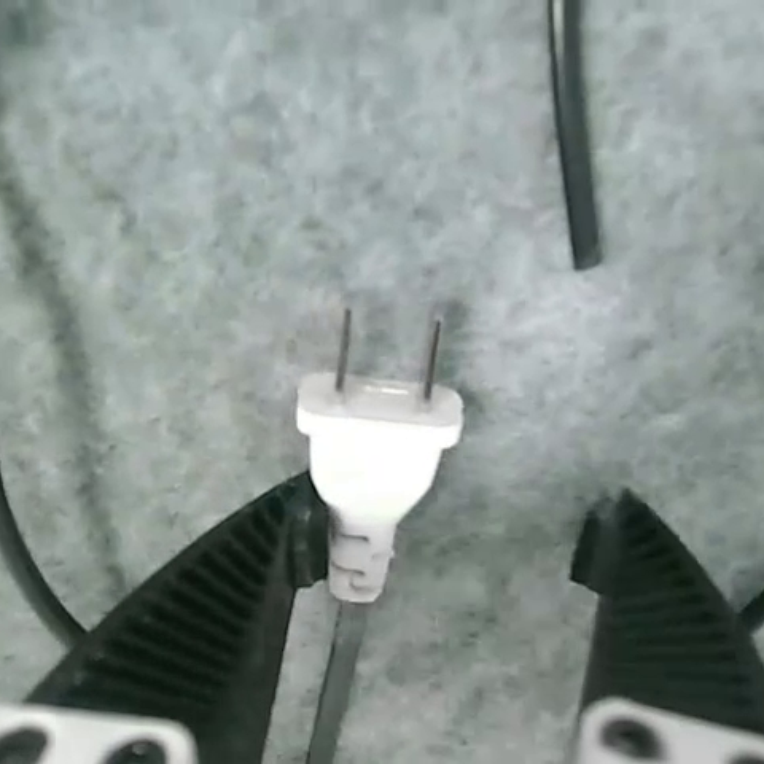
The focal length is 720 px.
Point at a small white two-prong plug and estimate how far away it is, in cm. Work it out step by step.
Location: (378, 438)
Edge pixels: (309, 456), (441, 456)
Apparent size = 441 - 309 = 132 px
True size: about 2.0 cm
Distance = focal length * true size / apparent size = 720 * 2.0 / 132 = 10.9 cm
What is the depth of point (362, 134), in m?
0.101
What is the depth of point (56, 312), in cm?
11.1
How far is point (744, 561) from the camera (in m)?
0.135
